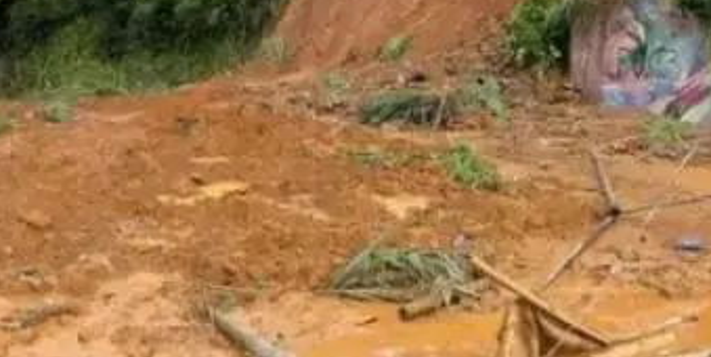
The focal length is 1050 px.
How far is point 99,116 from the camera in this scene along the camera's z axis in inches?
669

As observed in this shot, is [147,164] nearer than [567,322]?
No

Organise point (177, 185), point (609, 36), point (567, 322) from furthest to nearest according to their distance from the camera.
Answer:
point (609, 36)
point (177, 185)
point (567, 322)

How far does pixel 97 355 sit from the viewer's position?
6.01 m

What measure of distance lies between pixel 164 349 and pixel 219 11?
20.4 m

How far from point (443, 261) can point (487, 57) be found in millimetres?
10709

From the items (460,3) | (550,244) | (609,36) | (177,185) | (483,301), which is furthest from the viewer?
(460,3)

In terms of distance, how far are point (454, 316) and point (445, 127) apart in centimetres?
815

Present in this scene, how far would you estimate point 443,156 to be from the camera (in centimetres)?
1164

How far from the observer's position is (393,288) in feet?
22.9

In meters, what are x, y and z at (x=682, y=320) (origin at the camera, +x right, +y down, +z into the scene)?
(1.95, 0.84, 6.26)

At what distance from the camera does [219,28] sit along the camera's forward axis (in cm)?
2617

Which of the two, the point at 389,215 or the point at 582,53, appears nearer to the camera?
the point at 389,215

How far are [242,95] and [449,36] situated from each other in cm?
390

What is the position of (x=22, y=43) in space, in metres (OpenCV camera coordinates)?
(-10.12, -4.14, 32.46)

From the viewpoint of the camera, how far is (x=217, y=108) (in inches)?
641

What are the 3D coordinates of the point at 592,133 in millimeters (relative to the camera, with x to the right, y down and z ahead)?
(3105, -589, 13631)

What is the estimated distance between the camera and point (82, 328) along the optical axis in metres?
6.47

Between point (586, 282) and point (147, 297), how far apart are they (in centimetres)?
292

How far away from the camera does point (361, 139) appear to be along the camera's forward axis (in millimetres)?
13365

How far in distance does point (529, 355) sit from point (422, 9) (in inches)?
620

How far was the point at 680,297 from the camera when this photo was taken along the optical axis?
678cm

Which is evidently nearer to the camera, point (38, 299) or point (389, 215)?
point (38, 299)
